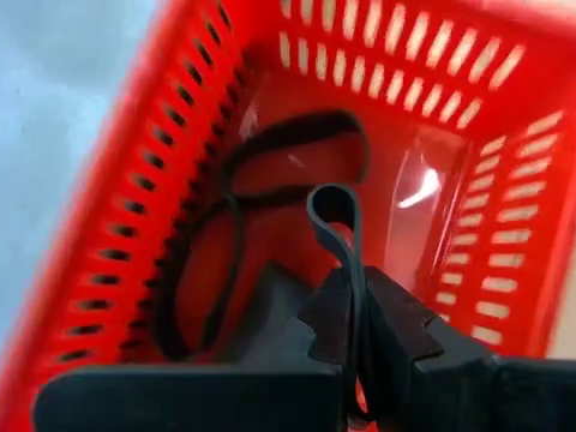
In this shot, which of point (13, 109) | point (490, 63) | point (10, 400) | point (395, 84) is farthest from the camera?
point (13, 109)

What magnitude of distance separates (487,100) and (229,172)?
89mm

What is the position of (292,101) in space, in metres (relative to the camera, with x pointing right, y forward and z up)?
(0.002, 0.145, 0.042)

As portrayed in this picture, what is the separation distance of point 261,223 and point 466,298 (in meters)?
0.07

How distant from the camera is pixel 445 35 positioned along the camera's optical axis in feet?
0.36

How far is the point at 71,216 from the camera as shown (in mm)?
92

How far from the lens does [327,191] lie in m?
0.12

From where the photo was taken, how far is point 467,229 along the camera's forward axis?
12.6cm

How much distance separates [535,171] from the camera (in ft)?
0.33

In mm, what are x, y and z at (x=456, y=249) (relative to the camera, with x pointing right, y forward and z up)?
(58, 129, -11)

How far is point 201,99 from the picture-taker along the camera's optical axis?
12.0cm

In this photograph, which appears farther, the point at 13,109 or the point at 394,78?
the point at 13,109

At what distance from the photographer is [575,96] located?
0.10 m

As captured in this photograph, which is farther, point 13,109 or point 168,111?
point 13,109

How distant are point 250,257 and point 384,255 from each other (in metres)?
0.05

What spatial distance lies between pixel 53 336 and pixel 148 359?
1.53 inches

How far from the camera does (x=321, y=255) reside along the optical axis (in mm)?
138

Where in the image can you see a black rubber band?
(339, 240)
